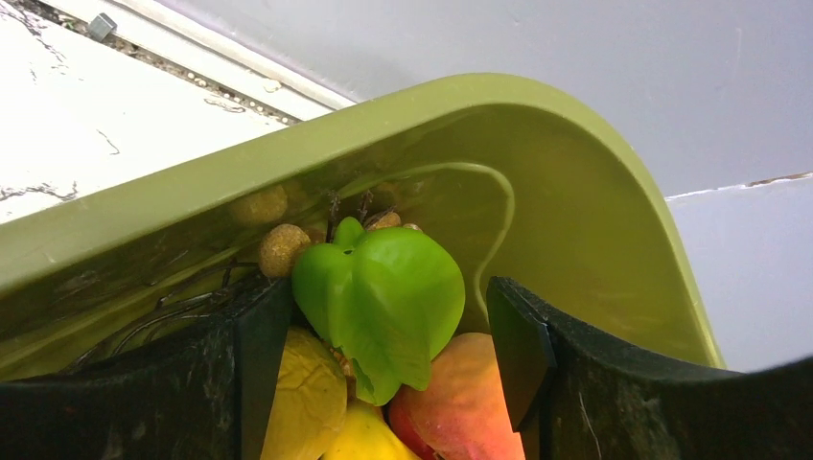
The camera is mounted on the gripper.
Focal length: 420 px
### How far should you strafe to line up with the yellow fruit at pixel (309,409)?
left by 1.1 inches

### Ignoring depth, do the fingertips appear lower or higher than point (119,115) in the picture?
lower

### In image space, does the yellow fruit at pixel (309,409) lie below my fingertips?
yes

